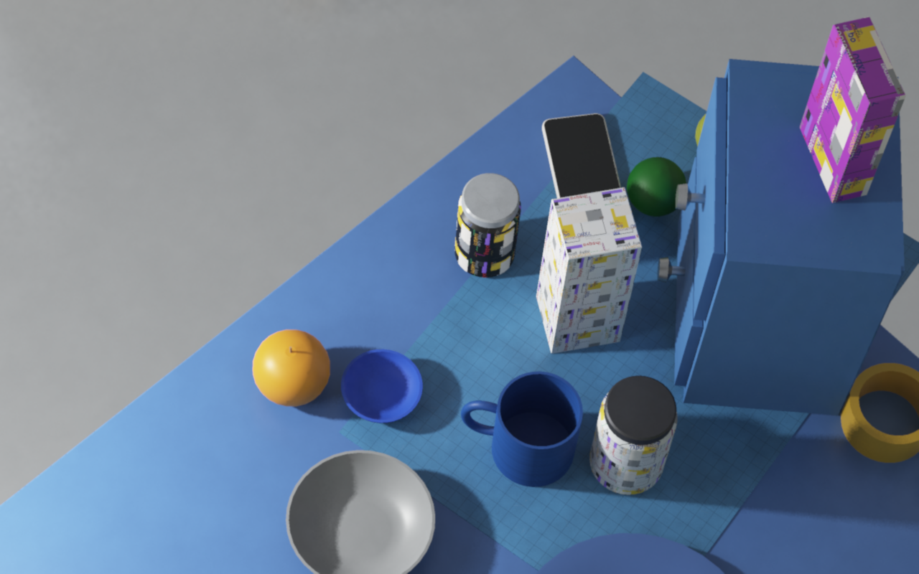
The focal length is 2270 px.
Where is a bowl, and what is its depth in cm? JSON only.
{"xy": [360, 515], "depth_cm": 236.1}
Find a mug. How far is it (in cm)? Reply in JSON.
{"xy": [532, 427], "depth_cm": 241.6}
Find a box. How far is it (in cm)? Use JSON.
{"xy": [851, 109], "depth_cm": 209.3}
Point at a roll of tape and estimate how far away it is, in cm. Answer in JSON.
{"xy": [866, 433], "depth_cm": 238.6}
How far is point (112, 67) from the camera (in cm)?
341.0
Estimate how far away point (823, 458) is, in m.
2.420
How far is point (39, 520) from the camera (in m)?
2.346
